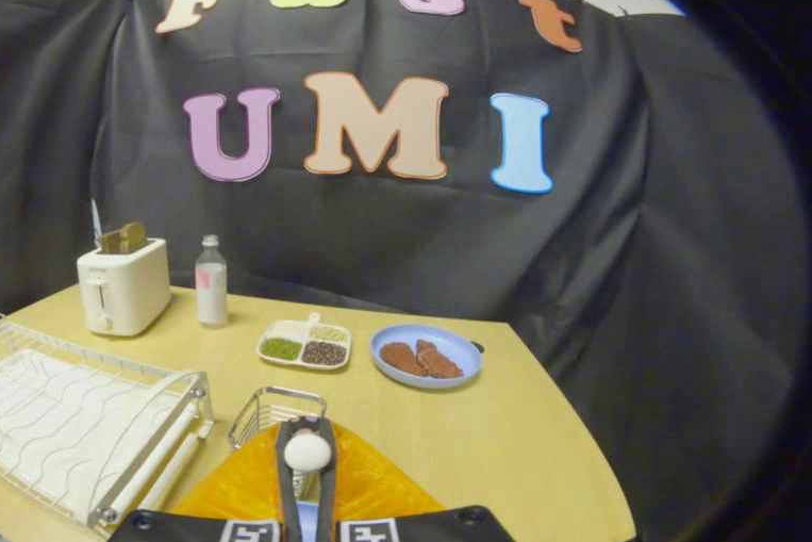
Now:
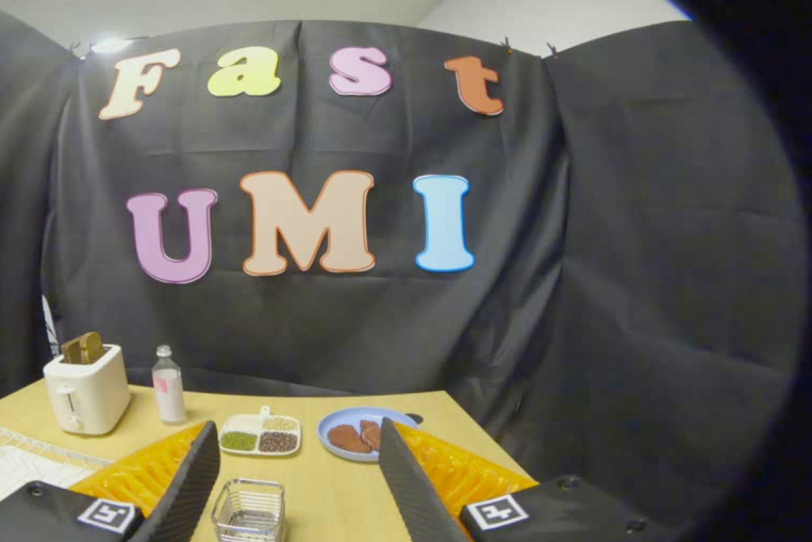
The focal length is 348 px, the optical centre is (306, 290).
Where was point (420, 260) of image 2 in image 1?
[496, 176]
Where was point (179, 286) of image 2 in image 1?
[234, 185]
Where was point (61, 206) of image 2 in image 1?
[113, 113]
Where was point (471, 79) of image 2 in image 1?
[548, 17]
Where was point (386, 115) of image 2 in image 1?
[461, 33]
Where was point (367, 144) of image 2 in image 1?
[441, 56]
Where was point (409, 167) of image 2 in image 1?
[486, 83]
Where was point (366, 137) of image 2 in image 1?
[440, 51]
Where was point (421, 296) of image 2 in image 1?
[493, 216]
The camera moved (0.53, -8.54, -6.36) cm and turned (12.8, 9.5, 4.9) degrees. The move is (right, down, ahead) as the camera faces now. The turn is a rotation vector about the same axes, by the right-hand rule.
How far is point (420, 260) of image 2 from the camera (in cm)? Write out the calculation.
Same point in image 1: (496, 176)
Lens distortion: too large to triangulate
Estimated depth ≈ 93.5 cm
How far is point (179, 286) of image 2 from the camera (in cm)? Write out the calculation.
Same point in image 1: (234, 185)
Lens distortion: too large to triangulate
Estimated depth ≈ 98.1 cm
